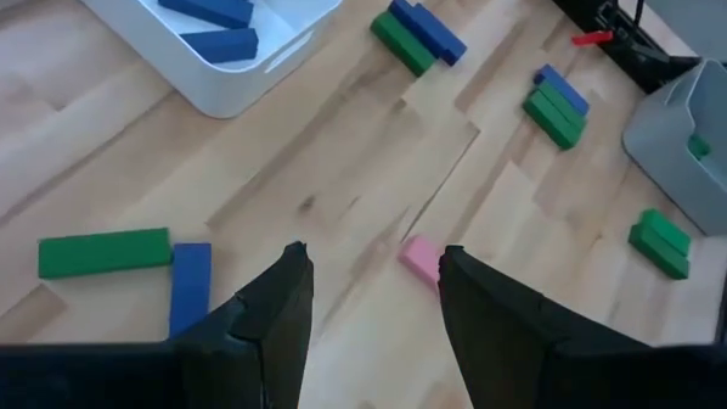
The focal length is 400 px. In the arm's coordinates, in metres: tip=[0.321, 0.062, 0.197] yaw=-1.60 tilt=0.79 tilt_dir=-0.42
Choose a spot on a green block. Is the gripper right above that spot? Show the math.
Green block: pixel (74, 256)
Spot straight below the gripper: (257, 315)
Error right in the image ≈ -0.121 m
Error up in the image ≈ 0.031 m
Image right, in the arm's axes = (cos(yaw), sin(yaw)) = (cos(-1.60), sin(-1.60)) = (-0.029, -1.000)
Image up, in the arm's axes = (-sin(yaw), cos(yaw)) = (1.000, -0.029)
Move = error right × image right + error up × image up = -0.121 × (-0.029, -1.000) + 0.031 × (1.000, -0.029) = (0.035, 0.120) m
New position = tip + move = (0.321, 0.062) + (0.035, 0.120) = (0.356, 0.182) m
Length of the move = √(0.035² + 0.120²) = 0.125 m
Lined up (within 0.02 m)? 0.125 ≥ 0.02, so no
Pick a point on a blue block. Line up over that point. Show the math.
Blue block: pixel (190, 289)
Spot straight below the gripper: (257, 315)
Error right in the image ≈ -0.049 m
Error up in the image ≈ 0.015 m
Image right, in the arm's axes = (cos(yaw), sin(yaw)) = (cos(-1.60), sin(-1.60)) = (-0.029, -1.000)
Image up, in the arm's axes = (-sin(yaw), cos(yaw)) = (1.000, -0.029)
Move = error right × image right + error up × image up = -0.049 × (-0.029, -1.000) + 0.015 × (1.000, -0.029) = (0.016, 0.049) m
New position = tip + move = (0.321, 0.062) + (0.016, 0.049) = (0.337, 0.111) m
Length of the move = √(0.016² + 0.049²) = 0.052 m
Lined up before moving (within 0.02 m)? 0.052 ≥ 0.02, so no
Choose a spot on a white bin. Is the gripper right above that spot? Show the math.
White bin: pixel (296, 0)
Spot straight below the gripper: (257, 315)
Error right in the image ≈ 0.005 m
Error up in the image ≈ 0.260 m
Image right, in the arm's axes = (cos(yaw), sin(yaw)) = (cos(-1.60), sin(-1.60)) = (-0.029, -1.000)
Image up, in the arm's axes = (-sin(yaw), cos(yaw)) = (1.000, -0.029)
Move = error right × image right + error up × image up = 0.005 × (-0.029, -1.000) + 0.260 × (1.000, -0.029) = (0.260, -0.013) m
New position = tip + move = (0.321, 0.062) + (0.260, -0.013) = (0.581, 0.049) m
Length of the move = √(0.260² + (-0.013)²) = 0.260 m
Lined up (within 0.02 m)? 0.260 ≥ 0.02, so no
